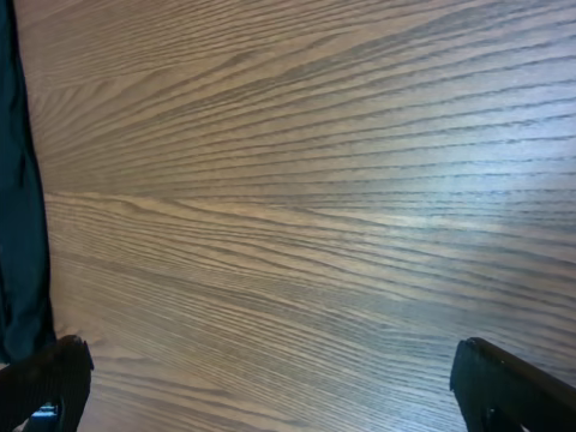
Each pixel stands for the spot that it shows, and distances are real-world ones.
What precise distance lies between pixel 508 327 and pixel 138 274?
12.67 inches

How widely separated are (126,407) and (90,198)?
0.232 m

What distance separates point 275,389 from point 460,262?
175 mm

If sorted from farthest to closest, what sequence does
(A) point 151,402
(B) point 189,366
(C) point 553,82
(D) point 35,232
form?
(D) point 35,232, (A) point 151,402, (B) point 189,366, (C) point 553,82

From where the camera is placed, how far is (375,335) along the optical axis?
264 mm

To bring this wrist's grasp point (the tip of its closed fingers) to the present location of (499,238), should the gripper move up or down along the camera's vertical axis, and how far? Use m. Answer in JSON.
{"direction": "up", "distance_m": 0.022}

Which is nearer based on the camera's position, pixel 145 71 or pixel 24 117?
pixel 145 71

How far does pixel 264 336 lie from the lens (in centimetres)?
31.1

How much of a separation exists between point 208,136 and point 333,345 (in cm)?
19.5

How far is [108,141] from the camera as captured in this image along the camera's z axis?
40.2 centimetres

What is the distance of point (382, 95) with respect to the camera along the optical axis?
25.1 centimetres

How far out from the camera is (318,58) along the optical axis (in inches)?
10.72

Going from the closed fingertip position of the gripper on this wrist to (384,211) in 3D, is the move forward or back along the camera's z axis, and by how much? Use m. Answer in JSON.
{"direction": "forward", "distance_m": 0.160}

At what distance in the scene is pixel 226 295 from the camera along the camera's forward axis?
330 millimetres

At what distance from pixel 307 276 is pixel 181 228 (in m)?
0.134

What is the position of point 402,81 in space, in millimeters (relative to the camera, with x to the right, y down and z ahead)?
(71, -84, 244)

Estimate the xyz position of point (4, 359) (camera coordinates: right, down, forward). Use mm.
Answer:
(-393, 199, 518)

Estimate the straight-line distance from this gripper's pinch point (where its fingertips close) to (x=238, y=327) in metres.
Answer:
0.240

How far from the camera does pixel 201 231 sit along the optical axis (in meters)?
0.340

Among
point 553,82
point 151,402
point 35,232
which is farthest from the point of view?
point 35,232

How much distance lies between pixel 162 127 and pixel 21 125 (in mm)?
258

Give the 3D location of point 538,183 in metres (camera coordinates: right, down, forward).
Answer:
(0.133, -0.018, 0.211)

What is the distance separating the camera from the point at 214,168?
0.328m

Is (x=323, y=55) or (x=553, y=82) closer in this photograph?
(x=553, y=82)

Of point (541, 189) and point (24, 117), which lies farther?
point (24, 117)

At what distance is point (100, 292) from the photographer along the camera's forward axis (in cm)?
42.6

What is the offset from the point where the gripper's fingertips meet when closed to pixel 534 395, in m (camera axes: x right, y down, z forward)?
(0.047, -0.003, -0.026)
